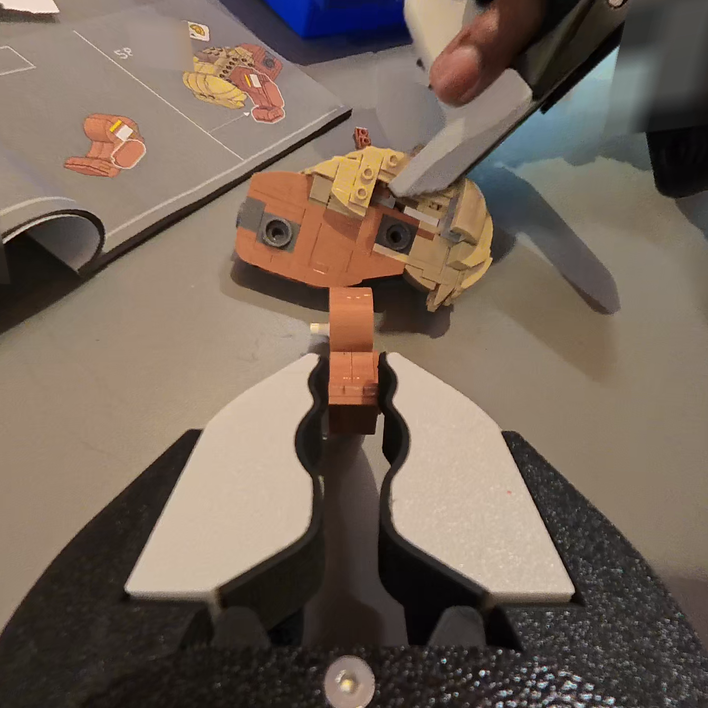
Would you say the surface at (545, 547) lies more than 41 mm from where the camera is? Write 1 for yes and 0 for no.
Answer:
1
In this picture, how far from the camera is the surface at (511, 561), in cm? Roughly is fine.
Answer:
The camera is 6 cm from the surface at (511, 561).
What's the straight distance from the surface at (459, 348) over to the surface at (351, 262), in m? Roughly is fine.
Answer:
About 0.07 m, straight-line.
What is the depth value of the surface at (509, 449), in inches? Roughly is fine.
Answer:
Depth: 3 in.
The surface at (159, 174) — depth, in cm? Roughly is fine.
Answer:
About 21 cm.
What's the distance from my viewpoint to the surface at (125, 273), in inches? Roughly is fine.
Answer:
It's 7 in away.
